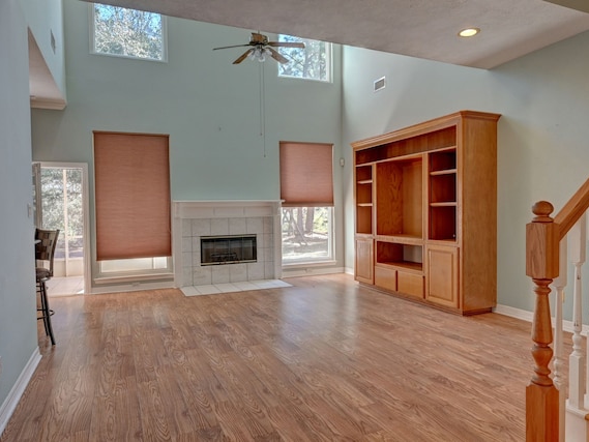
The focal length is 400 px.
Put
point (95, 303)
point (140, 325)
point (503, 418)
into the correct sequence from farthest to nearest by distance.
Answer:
1. point (95, 303)
2. point (140, 325)
3. point (503, 418)

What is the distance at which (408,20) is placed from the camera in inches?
134

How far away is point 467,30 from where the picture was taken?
11.8 feet

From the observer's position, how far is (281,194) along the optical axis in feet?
24.1

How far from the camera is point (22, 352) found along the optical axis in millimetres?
2927

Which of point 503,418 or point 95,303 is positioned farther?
point 95,303

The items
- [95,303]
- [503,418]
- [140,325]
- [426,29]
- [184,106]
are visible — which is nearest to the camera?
[503,418]

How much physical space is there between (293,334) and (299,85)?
501cm

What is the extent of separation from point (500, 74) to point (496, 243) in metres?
1.96

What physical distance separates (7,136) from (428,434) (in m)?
3.32

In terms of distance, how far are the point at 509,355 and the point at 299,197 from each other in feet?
15.6

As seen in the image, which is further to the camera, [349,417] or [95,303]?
[95,303]

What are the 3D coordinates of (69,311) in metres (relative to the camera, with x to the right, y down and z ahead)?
(-2.91, 1.17, 5.13)

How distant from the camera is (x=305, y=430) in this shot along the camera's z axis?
226 cm

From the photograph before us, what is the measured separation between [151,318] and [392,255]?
11.8 ft

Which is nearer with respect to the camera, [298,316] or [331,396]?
[331,396]

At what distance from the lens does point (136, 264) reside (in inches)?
258

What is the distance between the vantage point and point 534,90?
4199 mm

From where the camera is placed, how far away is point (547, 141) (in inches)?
161

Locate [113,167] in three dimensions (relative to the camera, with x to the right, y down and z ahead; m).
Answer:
(-2.86, -0.85, 6.24)

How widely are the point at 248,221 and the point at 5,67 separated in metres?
4.59

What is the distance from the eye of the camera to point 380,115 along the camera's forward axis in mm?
6611

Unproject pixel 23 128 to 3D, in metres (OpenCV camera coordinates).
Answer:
(-2.21, -0.75, 3.23)
